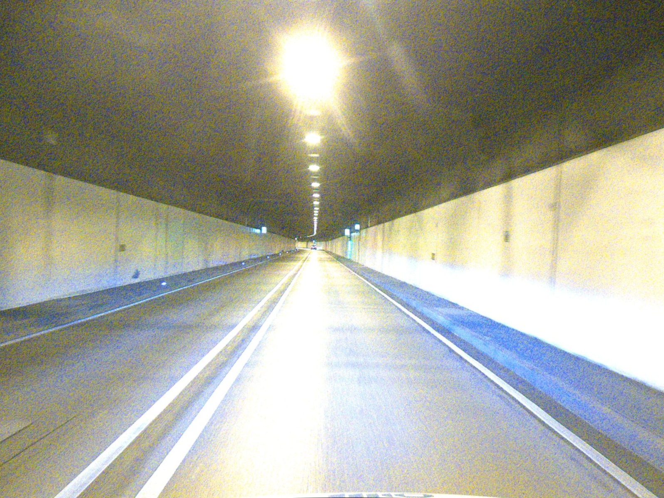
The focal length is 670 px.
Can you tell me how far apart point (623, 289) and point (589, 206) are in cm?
148

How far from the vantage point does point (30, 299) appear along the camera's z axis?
13968 mm

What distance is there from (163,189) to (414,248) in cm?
972

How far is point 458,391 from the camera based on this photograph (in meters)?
7.12

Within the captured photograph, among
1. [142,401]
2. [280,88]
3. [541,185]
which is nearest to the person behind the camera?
[142,401]

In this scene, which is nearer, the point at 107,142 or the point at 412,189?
the point at 107,142

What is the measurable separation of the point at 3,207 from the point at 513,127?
31.9ft

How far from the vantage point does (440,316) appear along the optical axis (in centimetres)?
1419

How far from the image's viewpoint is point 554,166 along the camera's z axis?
1033 centimetres

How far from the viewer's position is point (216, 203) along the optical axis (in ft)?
128

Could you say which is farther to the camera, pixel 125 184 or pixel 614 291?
pixel 125 184

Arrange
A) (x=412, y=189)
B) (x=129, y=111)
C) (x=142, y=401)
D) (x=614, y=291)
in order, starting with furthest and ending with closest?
(x=412, y=189) > (x=129, y=111) > (x=614, y=291) > (x=142, y=401)

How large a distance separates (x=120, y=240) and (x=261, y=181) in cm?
1846

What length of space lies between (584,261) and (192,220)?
81.1 feet

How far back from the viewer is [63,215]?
51.2 ft

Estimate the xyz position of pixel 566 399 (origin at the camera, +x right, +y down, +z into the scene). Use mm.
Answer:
(2368, 1447, 6739)

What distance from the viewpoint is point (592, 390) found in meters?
6.60

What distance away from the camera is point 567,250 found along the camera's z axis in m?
9.70

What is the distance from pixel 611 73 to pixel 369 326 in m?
6.27

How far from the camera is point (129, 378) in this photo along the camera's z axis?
767 centimetres

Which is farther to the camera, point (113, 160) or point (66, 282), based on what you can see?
point (113, 160)

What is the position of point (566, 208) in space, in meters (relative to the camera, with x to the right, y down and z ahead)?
(3.45, -0.57, 9.77)

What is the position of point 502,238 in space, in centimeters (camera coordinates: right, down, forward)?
(337, -20, 1318)
